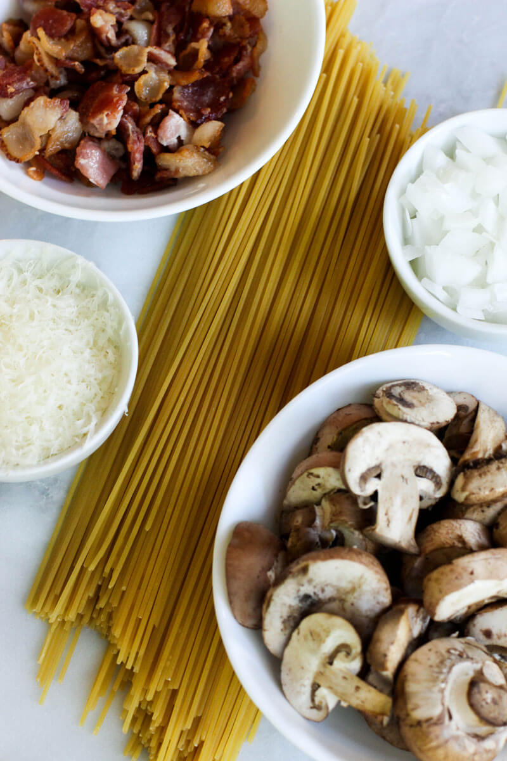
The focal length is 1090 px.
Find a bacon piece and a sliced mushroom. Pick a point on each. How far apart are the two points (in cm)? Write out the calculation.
Bacon piece: at (132, 144), depth ~ 41.9 cm
Sliced mushroom: at (397, 477), depth ~ 38.7 cm
Gap in the image plane ~ 15.9 cm
Depth gap = 41.9 - 38.7 = 3.2 cm
Distance = sqrt(gap in the image plane**2 + depth gap**2) = sqrt(15.9**2 + 3.2**2) = 16.2 cm
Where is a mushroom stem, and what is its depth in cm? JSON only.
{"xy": [397, 507], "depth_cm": 38.3}
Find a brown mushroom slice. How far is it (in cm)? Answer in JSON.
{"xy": [326, 593], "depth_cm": 37.2}
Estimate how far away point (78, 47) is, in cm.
41.8
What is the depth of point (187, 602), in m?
0.433
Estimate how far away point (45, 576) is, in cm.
45.0
